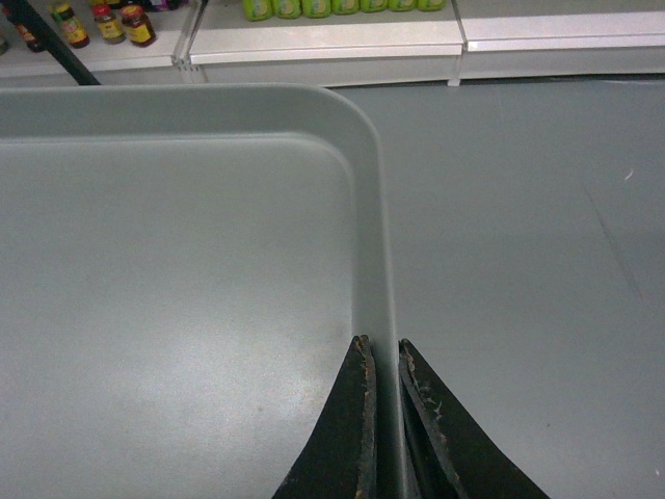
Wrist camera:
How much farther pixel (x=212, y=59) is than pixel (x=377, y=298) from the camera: 1.23 meters.
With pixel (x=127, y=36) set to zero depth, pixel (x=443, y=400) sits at -1.31 meters.
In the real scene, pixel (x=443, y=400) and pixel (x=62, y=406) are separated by 0.09 meters, point to point.
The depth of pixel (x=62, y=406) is 0.10 meters.
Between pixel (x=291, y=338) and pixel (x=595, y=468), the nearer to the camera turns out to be pixel (x=291, y=338).
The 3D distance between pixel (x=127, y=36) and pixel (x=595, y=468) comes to 1.76 meters.
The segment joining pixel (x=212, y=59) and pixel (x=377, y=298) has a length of 1.44 meters.
